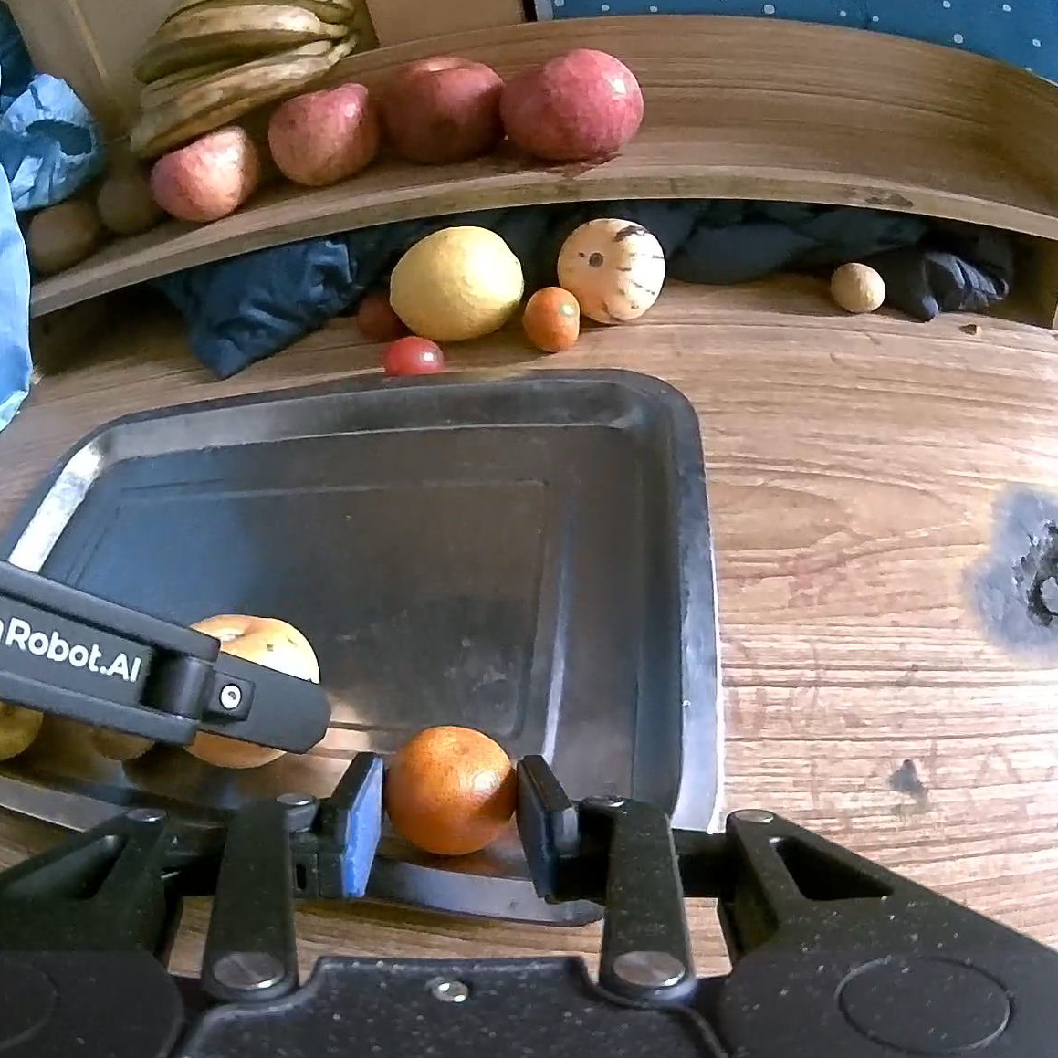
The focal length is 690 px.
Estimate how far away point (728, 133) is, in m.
0.28
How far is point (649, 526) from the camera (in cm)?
22.0
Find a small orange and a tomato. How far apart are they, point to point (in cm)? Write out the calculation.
Small orange: at (550, 315), depth ~ 27.5 cm
Tomato: at (408, 357), depth ~ 28.5 cm
Offset across the image ~ 6.4 cm
Depth offset = 28.5 - 27.5 = 1.0 cm
Distance = sqrt(offset across the image**2 + depth offset**2) = sqrt(6.4**2 + 1.0**2) = 6.5 cm
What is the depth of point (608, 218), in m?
0.29
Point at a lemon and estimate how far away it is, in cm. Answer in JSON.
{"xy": [459, 282], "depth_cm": 27.4}
